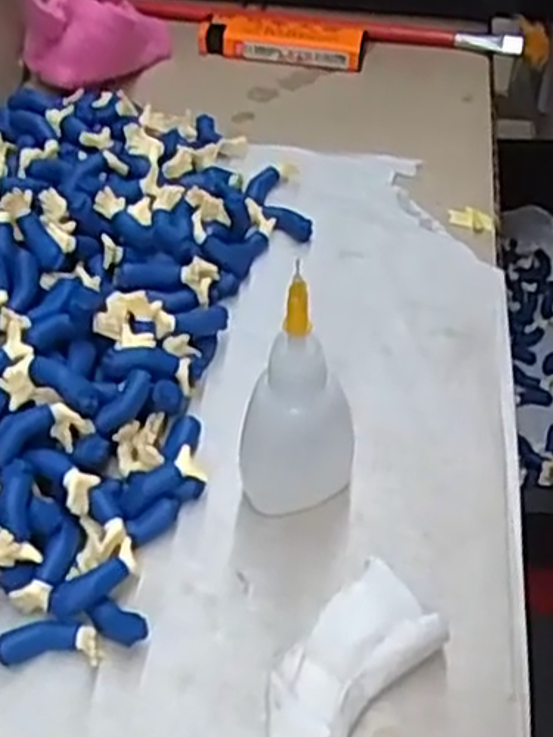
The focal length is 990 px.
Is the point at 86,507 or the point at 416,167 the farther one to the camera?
the point at 416,167

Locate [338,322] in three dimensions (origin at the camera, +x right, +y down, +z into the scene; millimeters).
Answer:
(23, -17, 362)

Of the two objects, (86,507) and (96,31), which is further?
(96,31)

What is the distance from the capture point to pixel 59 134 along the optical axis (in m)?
0.39

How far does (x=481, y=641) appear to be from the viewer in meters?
0.28

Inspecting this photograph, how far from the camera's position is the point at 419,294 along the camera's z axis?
14.46 inches

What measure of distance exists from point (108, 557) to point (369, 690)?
0.08 metres

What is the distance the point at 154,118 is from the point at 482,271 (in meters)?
0.15

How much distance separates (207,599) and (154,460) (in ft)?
0.15

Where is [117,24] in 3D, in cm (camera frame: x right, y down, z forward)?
(-6.9, -15.0, 42.9)

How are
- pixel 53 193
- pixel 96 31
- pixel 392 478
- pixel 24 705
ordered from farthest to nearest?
pixel 96 31, pixel 53 193, pixel 392 478, pixel 24 705

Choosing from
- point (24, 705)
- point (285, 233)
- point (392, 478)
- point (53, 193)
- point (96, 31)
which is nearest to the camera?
point (24, 705)

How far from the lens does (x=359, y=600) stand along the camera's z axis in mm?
284

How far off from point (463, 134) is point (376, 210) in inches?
2.84

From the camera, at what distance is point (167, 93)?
47.2 cm

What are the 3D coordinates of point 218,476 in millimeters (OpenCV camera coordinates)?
(-18, 34, 316)

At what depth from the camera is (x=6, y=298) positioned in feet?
1.04

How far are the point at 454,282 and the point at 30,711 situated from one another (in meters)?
0.21

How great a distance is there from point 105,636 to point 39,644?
0.70 inches

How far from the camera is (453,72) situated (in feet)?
1.54

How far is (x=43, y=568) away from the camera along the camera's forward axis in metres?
0.28

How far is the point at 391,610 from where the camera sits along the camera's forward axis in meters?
0.28

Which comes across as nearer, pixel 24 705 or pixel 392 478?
pixel 24 705
